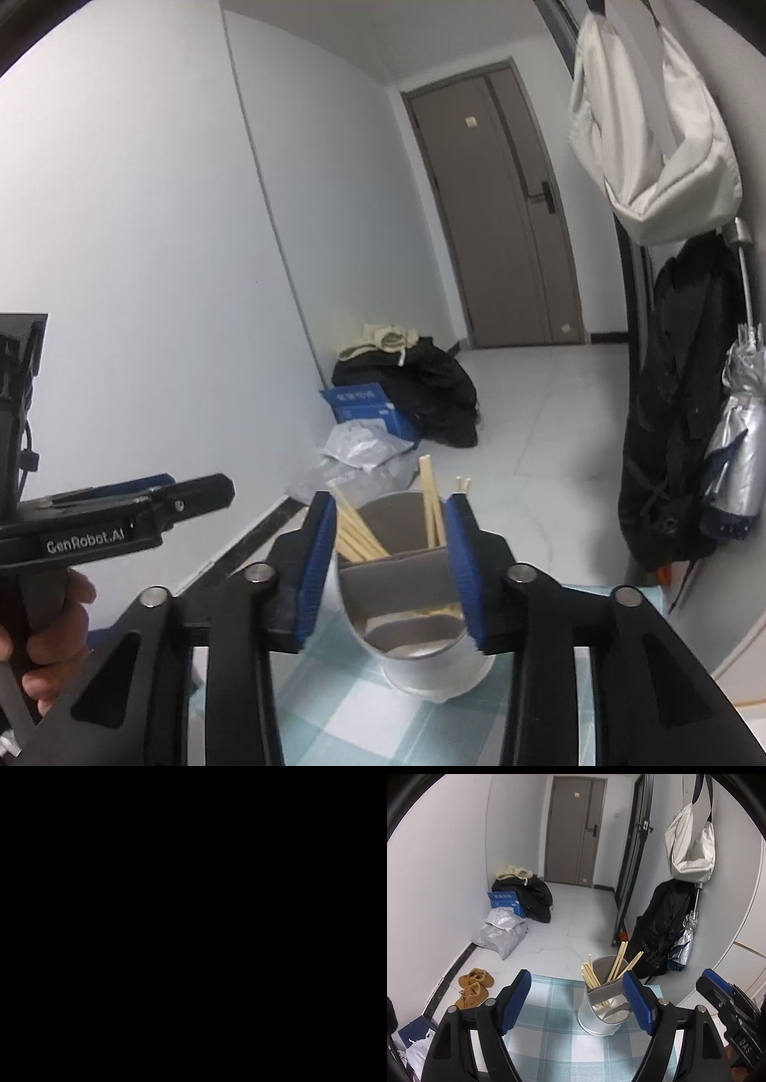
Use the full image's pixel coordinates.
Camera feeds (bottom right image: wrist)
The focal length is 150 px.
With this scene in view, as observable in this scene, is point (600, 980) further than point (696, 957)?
No

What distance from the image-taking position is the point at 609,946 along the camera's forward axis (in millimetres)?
1249

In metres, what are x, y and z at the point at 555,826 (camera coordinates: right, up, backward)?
(-0.328, 1.778, -1.865)

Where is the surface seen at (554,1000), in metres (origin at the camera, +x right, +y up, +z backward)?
(-0.058, -0.176, -0.369)

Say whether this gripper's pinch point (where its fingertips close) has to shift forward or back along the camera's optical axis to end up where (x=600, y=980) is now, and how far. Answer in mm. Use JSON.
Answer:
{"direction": "forward", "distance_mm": 157}

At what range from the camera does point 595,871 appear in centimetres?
228.4

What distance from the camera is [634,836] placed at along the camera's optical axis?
58.01 inches

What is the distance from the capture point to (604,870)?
2.25 metres

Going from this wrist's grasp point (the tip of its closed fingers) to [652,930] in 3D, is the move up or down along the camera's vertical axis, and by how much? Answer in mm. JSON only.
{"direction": "up", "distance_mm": 53}

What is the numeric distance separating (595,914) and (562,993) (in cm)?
138.9

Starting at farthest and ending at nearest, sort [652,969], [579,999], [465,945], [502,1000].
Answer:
[465,945] → [652,969] → [579,999] → [502,1000]

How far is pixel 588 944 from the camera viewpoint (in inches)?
48.78

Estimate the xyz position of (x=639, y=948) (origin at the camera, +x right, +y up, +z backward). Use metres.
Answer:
(0.261, -0.054, -0.558)

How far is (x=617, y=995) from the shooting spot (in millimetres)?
299

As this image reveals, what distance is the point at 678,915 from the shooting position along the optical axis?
415 millimetres

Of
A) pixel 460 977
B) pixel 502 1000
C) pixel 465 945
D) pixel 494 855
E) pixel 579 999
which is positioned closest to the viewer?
pixel 502 1000

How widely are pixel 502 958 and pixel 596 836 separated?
2.15 meters

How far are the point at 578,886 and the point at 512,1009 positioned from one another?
253.5 cm

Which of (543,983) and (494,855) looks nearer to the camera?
(543,983)

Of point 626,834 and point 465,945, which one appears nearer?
point 465,945

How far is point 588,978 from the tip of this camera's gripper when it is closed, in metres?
0.12

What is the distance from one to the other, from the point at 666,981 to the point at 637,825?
93.8 centimetres

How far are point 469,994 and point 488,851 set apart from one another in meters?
1.10

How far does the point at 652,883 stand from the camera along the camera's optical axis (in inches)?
33.23

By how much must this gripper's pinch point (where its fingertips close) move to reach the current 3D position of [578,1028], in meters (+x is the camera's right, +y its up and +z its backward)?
(0.005, -0.194, -0.180)

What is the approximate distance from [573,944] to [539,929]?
1.157 ft

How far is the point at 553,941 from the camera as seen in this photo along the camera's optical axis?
3.979 feet
